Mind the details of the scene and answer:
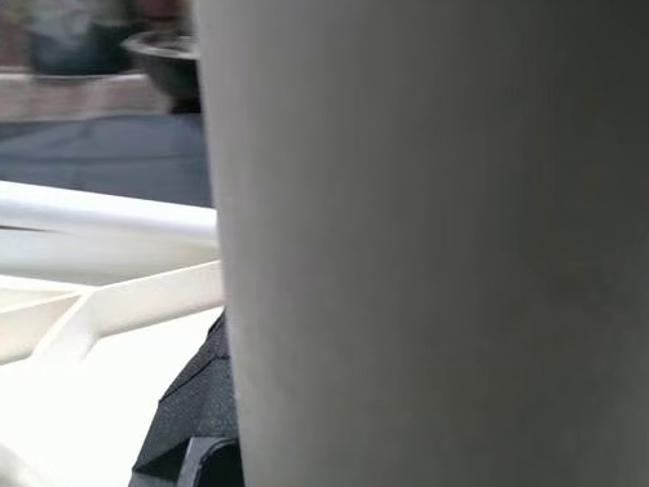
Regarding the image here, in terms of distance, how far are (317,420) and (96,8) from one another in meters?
1.096

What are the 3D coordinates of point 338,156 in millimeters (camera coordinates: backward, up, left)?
(-44, 7, -1)

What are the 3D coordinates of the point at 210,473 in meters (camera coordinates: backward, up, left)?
(-0.064, -0.028, 0.014)

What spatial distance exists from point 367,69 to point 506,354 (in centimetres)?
2.9

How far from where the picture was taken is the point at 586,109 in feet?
0.127

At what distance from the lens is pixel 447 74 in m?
0.039

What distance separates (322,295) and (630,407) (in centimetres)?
3.3

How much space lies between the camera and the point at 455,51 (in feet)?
0.126

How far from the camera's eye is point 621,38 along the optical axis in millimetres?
36

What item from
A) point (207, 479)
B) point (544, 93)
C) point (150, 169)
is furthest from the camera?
point (150, 169)

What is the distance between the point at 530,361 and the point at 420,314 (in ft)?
0.037

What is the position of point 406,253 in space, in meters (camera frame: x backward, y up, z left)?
(-0.046, -0.001, -0.007)

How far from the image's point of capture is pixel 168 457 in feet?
0.214

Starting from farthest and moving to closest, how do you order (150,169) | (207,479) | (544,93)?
(150,169), (207,479), (544,93)

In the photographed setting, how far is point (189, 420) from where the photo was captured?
0.068 meters

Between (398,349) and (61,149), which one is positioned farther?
(61,149)

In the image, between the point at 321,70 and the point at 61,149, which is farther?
the point at 61,149

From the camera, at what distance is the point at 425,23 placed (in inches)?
1.50

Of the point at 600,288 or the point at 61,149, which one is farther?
the point at 61,149

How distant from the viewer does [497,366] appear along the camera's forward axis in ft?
0.160

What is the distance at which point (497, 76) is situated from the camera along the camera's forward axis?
39 mm
